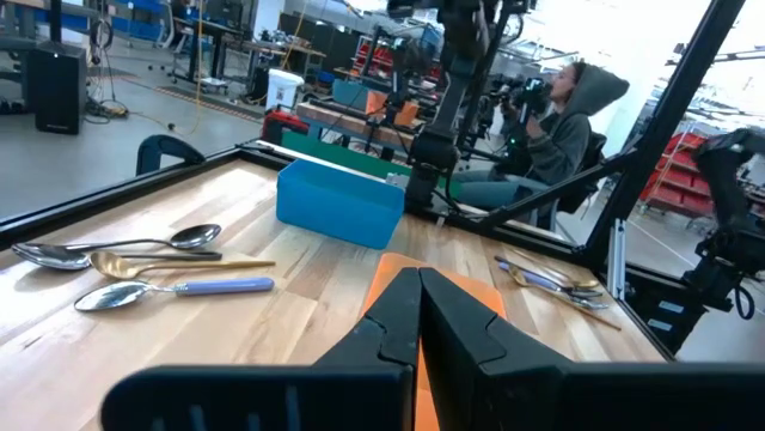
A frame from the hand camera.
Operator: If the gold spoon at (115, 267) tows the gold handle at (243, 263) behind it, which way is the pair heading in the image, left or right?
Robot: left
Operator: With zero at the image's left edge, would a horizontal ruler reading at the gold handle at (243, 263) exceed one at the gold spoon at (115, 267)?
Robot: yes
